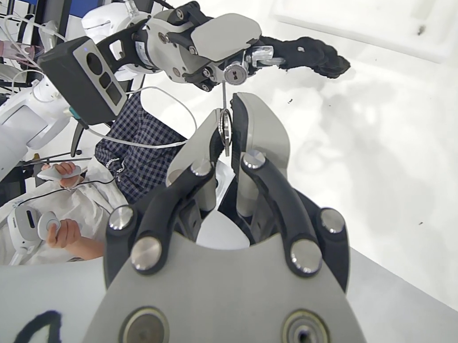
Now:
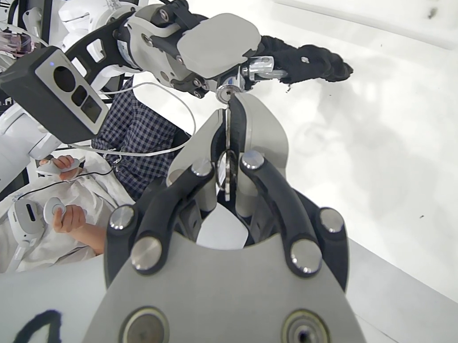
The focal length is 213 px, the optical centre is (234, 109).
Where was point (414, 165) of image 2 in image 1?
[410, 173]
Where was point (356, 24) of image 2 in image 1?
[352, 40]
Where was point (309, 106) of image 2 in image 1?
[309, 116]
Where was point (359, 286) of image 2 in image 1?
[362, 310]
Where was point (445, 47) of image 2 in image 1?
[434, 61]
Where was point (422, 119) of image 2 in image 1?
[416, 128]
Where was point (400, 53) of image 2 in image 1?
[393, 67]
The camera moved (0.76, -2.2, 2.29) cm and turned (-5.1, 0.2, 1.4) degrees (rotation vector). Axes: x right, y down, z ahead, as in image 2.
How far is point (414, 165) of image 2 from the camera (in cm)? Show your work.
Same point in image 1: (410, 173)
Lens distortion: too large to triangulate
Estimated depth: about 32.8 cm
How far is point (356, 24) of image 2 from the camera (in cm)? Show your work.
Same point in image 1: (352, 40)
Lens distortion: too large to triangulate
Estimated depth: about 35.2 cm
